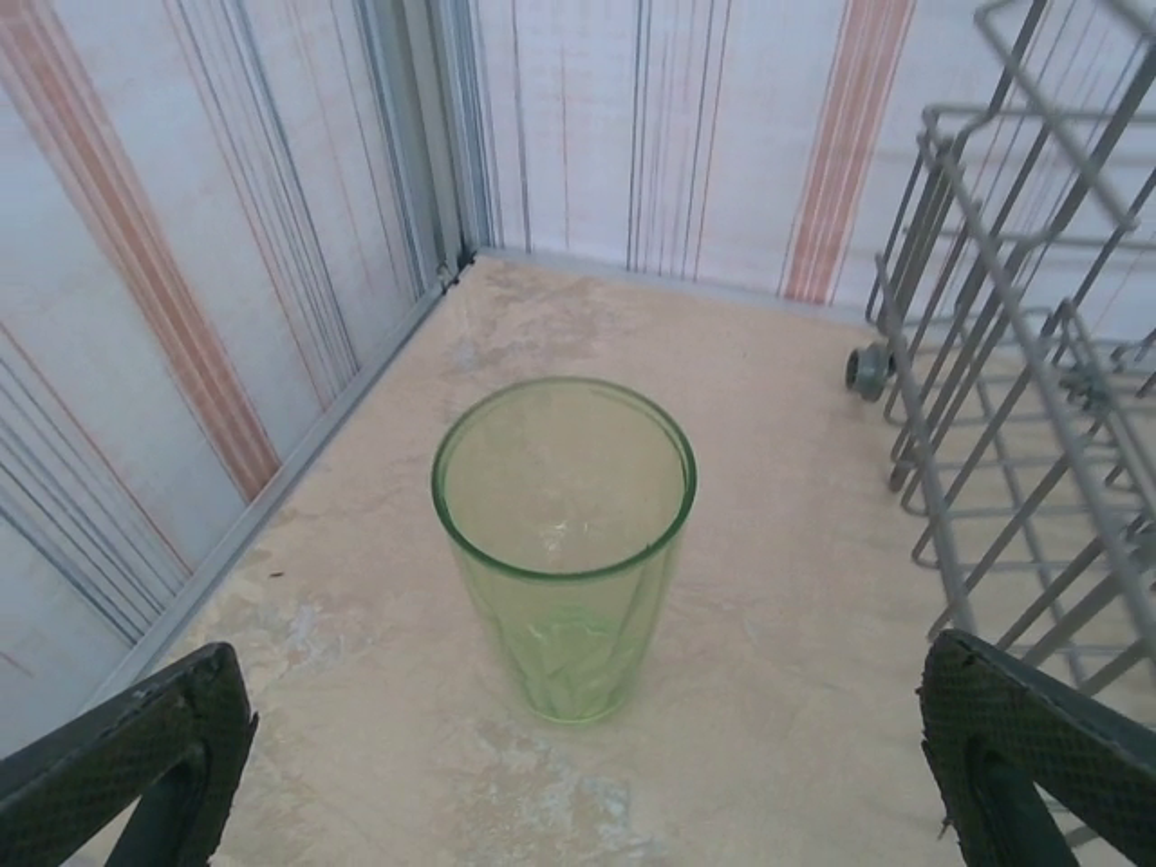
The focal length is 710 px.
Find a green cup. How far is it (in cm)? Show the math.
Position in the image: (564, 477)
Endpoints: (511, 669), (591, 380)
Size in the image = sqrt((591 - 511)^2 + (669 - 380)^2) = 300 px
Physical size ≈ 10.8 cm
Distance = focal length * physical size / size in the image = 710 * 10.8 / 300 = 25.6 cm
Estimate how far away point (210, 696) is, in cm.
8.8
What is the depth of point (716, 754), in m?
0.29
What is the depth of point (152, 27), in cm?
31.5
